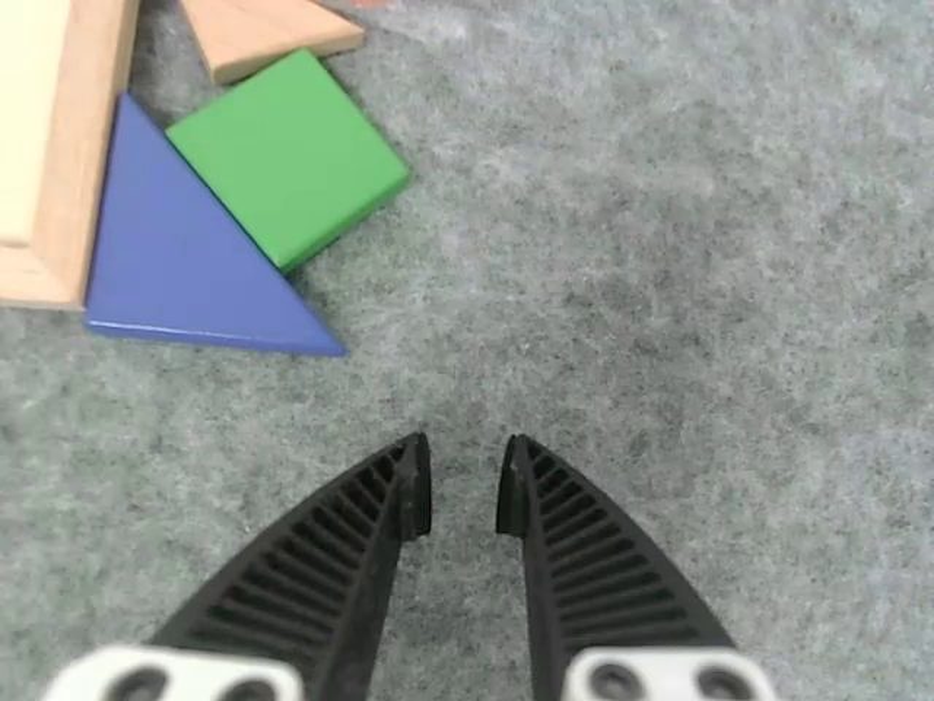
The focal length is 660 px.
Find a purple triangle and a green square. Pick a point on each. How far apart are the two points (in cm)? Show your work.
Purple triangle: at (183, 262), depth ≈ 12.8 cm
Green square: at (288, 154), depth ≈ 13.7 cm
Offset in the image plane ≈ 2.9 cm
Depth offset = 13.7 − 12.8 = 0.9 cm
Total distance = √(offset in the image plane² + depth offset²) = √(2.9² + 0.9²) = 3.0 cm
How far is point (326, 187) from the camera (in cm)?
13.8
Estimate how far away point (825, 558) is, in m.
0.165
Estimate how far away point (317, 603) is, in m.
0.089
